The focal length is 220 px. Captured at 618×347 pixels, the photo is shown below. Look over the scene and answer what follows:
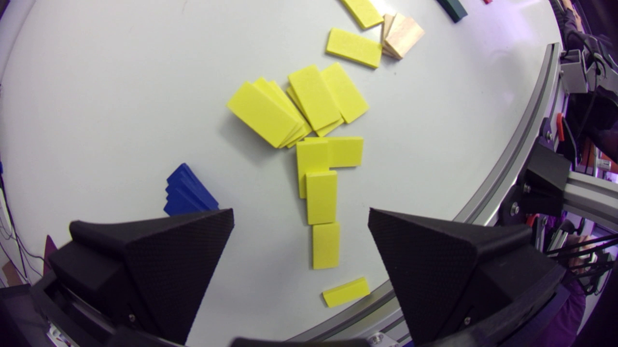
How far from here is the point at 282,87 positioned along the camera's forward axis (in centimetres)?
15.1

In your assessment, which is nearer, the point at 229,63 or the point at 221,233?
the point at 221,233

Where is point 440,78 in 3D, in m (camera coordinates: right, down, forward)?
(0.126, -0.071, 0.157)

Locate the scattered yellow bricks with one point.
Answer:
[314,99]

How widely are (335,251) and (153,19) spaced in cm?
25.7

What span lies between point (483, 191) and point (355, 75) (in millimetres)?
177

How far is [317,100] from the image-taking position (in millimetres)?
143

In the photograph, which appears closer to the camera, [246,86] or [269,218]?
[246,86]

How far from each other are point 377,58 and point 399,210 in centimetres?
12.5

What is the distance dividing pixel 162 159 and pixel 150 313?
5.37 inches

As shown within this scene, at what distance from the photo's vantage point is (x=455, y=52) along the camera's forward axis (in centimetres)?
15.5

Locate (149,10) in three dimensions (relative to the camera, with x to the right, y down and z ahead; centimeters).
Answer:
(-13.8, -13.6, 13.1)

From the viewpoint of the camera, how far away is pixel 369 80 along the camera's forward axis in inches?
6.06

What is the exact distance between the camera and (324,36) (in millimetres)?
147

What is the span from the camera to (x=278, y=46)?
0.480 ft

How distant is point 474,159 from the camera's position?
17.0 centimetres

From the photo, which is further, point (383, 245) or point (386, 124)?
point (386, 124)

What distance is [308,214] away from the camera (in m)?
0.155
